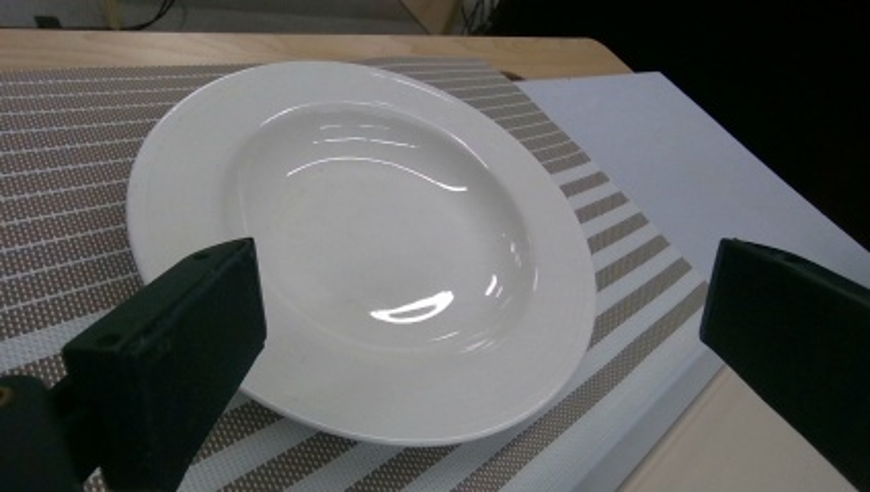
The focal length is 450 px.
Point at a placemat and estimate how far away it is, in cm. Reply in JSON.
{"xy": [81, 115], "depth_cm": 21.8}
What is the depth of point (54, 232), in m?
0.18
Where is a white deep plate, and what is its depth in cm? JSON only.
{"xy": [321, 158], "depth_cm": 24.1}
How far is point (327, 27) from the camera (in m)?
1.71
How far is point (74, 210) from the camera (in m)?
0.19
